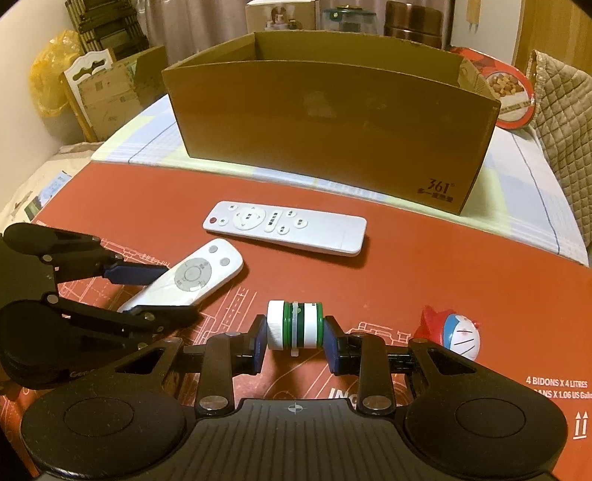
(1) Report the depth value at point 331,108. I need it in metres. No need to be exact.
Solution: 0.22 m
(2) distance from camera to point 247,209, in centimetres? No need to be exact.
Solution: 26 cm
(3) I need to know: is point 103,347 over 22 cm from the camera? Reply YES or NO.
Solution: NO
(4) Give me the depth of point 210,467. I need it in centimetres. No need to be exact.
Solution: 4 cm
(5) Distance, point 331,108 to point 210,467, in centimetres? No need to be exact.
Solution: 25 cm
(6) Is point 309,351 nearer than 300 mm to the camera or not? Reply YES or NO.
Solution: YES
